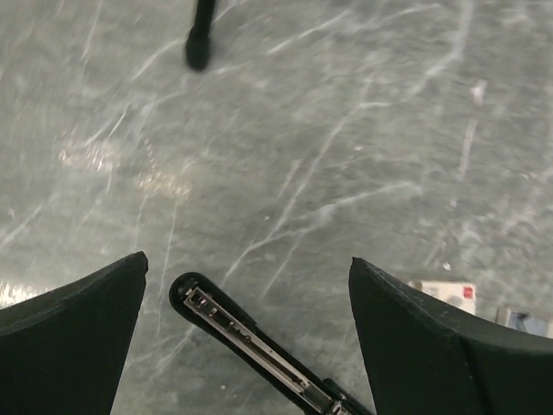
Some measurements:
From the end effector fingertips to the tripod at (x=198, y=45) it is 165 mm.
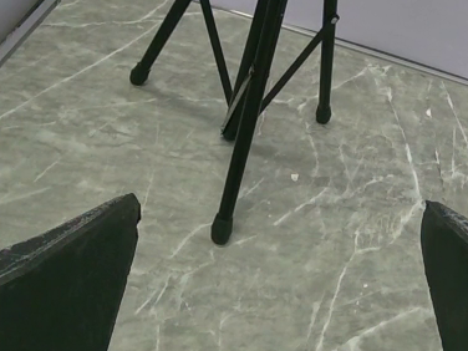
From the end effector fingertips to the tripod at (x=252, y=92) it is 237 mm.
